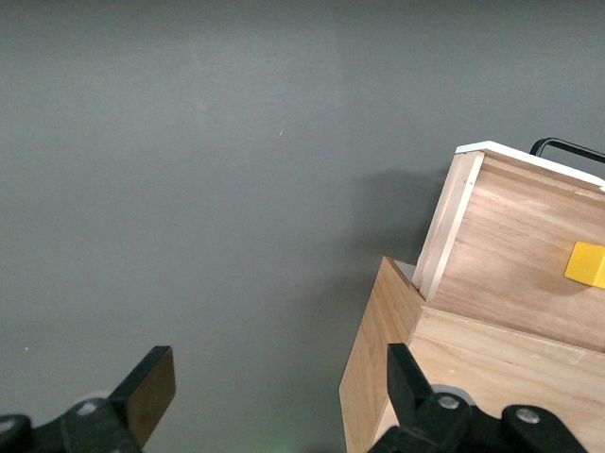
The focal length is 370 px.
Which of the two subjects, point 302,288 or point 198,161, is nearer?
point 198,161

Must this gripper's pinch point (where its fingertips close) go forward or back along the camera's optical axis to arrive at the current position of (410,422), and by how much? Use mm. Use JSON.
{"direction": "back", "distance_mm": 62}

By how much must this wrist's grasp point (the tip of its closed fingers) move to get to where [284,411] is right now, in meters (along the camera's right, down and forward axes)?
(-0.029, 0.270, 0.503)

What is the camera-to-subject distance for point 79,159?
1.865 feet

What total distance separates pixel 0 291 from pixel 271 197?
19.38 inches

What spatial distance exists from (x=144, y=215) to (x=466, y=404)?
0.577 meters

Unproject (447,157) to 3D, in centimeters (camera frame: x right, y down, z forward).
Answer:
(21.9, -11.3, 56.3)

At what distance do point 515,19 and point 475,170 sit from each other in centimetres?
28.6

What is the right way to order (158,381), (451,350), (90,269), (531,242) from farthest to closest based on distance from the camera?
(90,269), (531,242), (451,350), (158,381)

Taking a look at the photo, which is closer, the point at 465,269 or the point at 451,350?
the point at 451,350

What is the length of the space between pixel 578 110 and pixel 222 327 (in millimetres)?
658

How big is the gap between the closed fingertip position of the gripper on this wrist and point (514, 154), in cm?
35.1

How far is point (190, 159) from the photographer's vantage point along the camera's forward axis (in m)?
0.567

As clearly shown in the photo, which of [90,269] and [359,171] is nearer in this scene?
[359,171]

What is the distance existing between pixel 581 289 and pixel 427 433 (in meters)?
0.517

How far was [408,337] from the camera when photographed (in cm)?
40.6

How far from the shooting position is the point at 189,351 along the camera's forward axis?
0.641 metres

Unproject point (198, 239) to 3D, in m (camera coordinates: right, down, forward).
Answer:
(-0.175, 0.014, 0.596)

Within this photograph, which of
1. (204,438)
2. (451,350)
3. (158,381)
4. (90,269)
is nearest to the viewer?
(158,381)

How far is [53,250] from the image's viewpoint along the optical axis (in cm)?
60.2

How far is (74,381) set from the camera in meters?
0.656

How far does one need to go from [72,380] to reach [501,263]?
2.418 feet

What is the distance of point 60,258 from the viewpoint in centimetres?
60.5

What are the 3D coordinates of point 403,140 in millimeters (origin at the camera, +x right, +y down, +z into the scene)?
(149, -138, 558)

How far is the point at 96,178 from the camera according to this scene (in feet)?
1.886

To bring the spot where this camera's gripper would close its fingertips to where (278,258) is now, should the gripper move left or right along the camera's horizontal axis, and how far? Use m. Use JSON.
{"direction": "left", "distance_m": 0.034}

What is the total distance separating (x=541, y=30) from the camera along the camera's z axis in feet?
1.713
